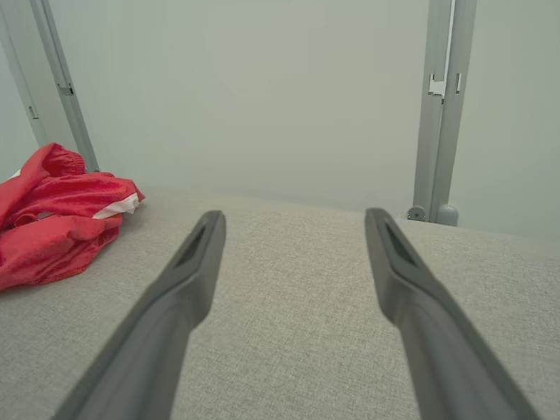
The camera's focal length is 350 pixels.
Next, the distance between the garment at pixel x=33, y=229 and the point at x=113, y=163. approx. 76.8 cm
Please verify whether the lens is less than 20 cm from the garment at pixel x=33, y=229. no
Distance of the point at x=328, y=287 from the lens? approx. 32.7 cm
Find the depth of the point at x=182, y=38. approx. 78.8 cm
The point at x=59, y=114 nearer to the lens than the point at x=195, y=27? no
